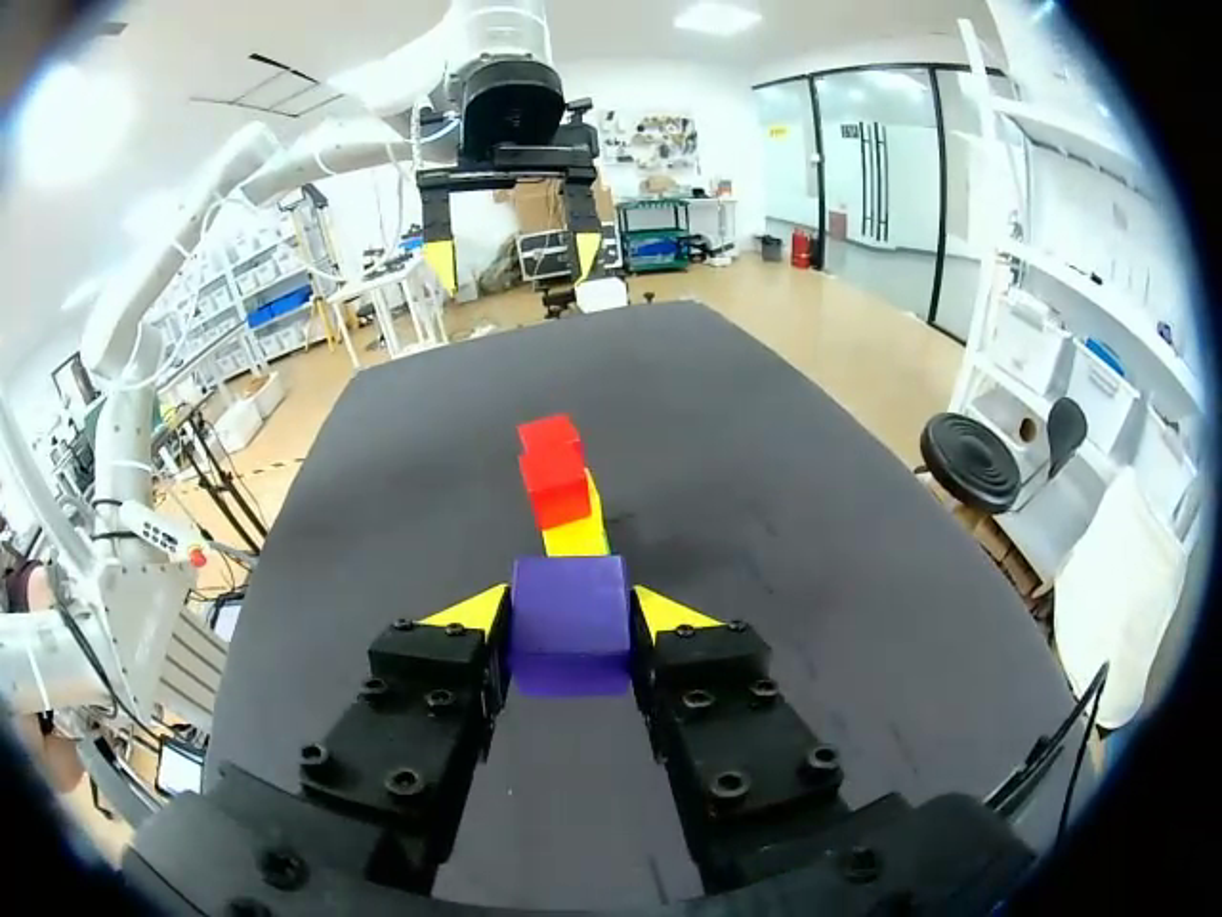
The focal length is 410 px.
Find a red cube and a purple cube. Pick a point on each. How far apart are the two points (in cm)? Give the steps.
Red cube: pixel (554, 472), depth ≈ 20.1 cm
Purple cube: pixel (569, 640), depth ≈ 8.2 cm
Offset in the image plane ≈ 3.2 cm
Depth offset = 20.1 - 8.2 = 11.9 cm
Straight-line distance = √(offset in the image plane² + depth offset²) = √(3.2² + 11.9²) = 12.3 cm
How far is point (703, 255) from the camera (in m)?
3.988
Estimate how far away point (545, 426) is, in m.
0.235
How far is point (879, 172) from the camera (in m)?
2.297
